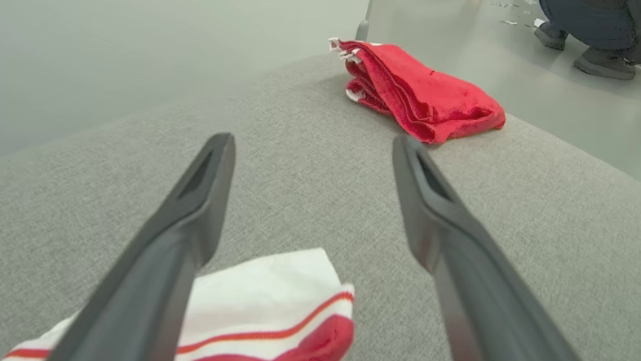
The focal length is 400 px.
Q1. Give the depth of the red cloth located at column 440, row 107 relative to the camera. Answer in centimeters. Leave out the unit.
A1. 41

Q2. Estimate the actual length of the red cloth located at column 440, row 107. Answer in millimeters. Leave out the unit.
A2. 165

